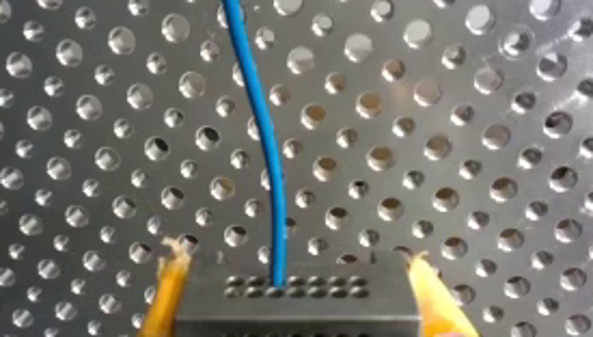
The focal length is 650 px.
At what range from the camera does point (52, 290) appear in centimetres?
26.5

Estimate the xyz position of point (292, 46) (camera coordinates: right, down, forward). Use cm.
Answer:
(-0.2, -4.2, 22.4)

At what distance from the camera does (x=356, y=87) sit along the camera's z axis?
0.743 ft

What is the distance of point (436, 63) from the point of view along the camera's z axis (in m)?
0.22

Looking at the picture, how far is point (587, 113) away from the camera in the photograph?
0.729ft

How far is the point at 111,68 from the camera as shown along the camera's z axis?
0.761 feet

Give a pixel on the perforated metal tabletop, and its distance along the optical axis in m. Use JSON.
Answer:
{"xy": [525, 135], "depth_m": 0.226}

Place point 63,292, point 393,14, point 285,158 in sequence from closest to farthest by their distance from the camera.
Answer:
point 393,14, point 285,158, point 63,292

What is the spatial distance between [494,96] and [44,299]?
7.66 inches

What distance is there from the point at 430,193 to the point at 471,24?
60 mm

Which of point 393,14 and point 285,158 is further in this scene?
point 285,158

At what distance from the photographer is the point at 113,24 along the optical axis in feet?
0.74

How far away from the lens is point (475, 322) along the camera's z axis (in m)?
0.25

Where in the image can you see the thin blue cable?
(257, 100)

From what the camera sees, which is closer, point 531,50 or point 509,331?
point 531,50

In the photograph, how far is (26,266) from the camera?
0.26 m

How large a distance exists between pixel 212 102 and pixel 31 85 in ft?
0.22

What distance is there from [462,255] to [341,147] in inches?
2.43

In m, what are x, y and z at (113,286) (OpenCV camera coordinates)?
(-0.075, 0.048, 0.262)
